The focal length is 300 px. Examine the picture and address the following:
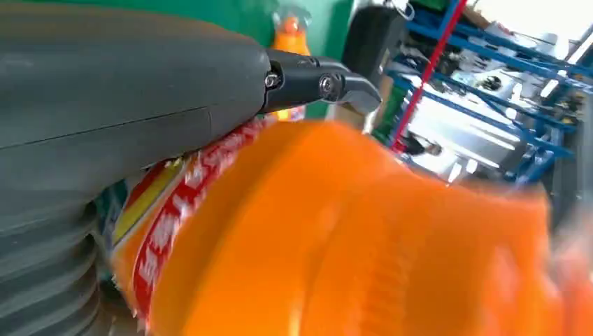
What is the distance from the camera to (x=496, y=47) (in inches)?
95.70

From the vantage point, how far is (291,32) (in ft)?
1.669

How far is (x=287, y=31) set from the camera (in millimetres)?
508

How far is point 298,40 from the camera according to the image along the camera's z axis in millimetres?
519

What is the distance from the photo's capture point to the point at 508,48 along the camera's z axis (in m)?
2.409

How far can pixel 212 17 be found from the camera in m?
0.403
